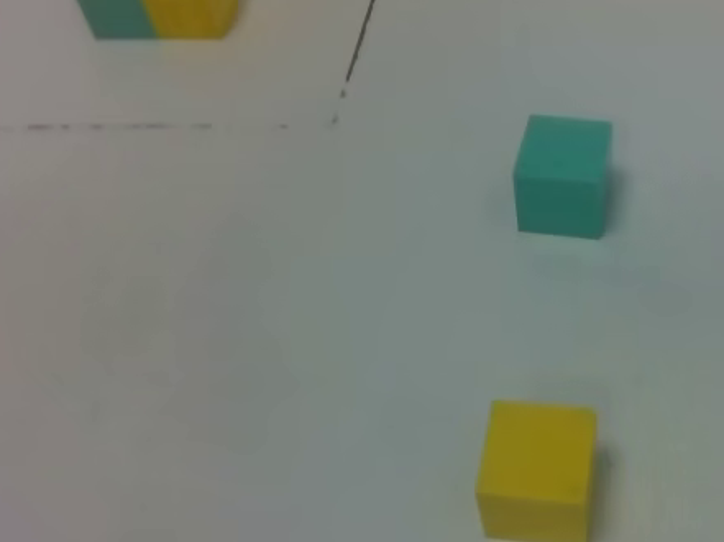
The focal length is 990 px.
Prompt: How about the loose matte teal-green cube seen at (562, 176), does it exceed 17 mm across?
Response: yes

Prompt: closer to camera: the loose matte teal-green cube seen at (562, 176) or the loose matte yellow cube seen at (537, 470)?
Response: Comparing the loose matte teal-green cube seen at (562, 176) with the loose matte yellow cube seen at (537, 470), the nearer to the camera is the loose matte yellow cube.

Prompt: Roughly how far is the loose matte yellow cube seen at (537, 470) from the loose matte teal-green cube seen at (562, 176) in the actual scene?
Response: A straight line from the loose matte yellow cube seen at (537, 470) to the loose matte teal-green cube seen at (562, 176) would be 5.5 in long.

